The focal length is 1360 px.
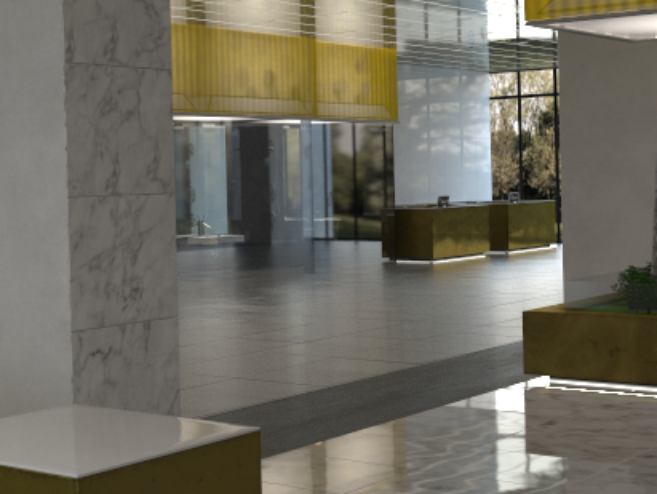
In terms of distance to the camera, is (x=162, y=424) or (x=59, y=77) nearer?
(x=162, y=424)

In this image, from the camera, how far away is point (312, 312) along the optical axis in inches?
1008

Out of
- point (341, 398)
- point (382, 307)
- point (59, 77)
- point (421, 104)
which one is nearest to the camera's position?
point (59, 77)

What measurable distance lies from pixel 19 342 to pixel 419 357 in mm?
9799

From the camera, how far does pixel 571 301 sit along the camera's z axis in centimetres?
1733

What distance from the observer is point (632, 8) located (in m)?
16.1

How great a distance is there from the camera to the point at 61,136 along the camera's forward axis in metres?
9.99

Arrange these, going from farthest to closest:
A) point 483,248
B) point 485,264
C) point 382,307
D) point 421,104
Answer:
point 421,104
point 483,248
point 485,264
point 382,307

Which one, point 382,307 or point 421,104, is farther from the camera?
point 421,104

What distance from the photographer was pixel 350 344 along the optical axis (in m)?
20.8

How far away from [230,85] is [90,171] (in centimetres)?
2182

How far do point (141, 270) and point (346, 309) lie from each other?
15.6m

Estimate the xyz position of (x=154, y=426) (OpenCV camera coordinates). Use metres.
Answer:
(-0.92, 0.96, 7.40)

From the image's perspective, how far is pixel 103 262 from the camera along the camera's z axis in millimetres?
10364

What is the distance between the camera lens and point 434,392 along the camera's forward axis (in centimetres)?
1640

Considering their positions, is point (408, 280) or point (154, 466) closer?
point (154, 466)

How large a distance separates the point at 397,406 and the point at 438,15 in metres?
17.4

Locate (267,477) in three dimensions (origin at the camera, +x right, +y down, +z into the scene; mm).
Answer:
(-520, 1898, 11624)

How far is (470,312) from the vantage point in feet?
84.3

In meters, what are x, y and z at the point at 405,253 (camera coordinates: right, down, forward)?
(1.99, 0.17, 40.39)

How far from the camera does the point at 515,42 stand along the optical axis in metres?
39.0

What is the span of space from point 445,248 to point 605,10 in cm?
2455

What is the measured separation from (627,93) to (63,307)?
13.9m
